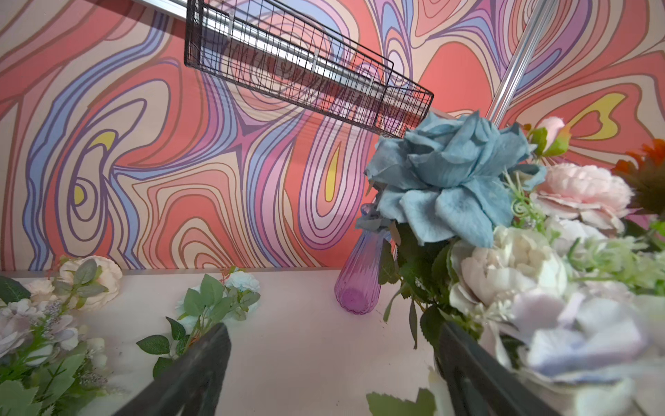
[request] If a tool sweeps the pink bloom @ column 578, row 191 leftward in the camera image, does the pink bloom @ column 578, row 191 get closer to the purple vase @ column 356, row 286?
[reply] Yes
[request] If the pink bloom @ column 578, row 191 were pushed farther away from the gripper in the camera view, which side of the gripper would it end up on, right or left?
[reply] Right
